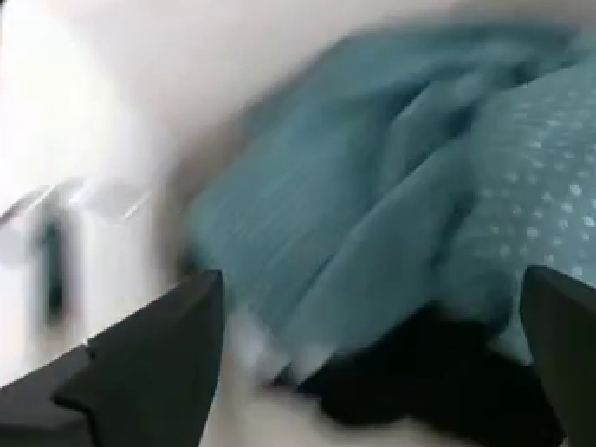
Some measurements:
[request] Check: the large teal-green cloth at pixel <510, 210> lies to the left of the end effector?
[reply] No
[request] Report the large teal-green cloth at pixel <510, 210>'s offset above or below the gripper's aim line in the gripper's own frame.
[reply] 3.5 cm down
